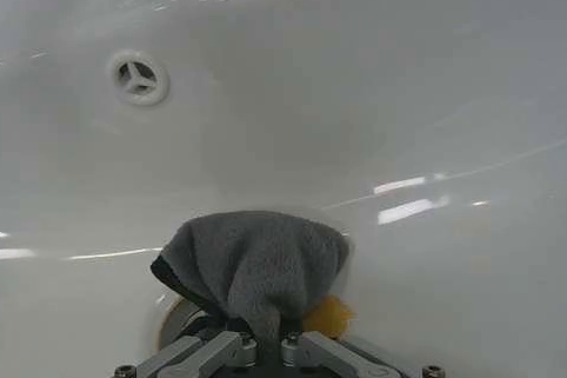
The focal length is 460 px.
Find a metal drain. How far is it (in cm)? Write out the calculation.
Location: (140, 77)
Edge pixels: (128, 50), (151, 103)
Apparent span = √((151 - 128)² + (103 - 50)²) = 58 px
Actual span ≈ 2.7 cm
Depth = focal length · actual span / apparent span = 460 · 2.7 / 58 = 21.4 cm
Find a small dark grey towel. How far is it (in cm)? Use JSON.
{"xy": [260, 267], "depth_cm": 18.2}
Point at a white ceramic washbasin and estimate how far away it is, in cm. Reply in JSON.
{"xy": [412, 91], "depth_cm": 19.6}
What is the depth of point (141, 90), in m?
0.222
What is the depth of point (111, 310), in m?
0.275
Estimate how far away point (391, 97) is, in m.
0.200
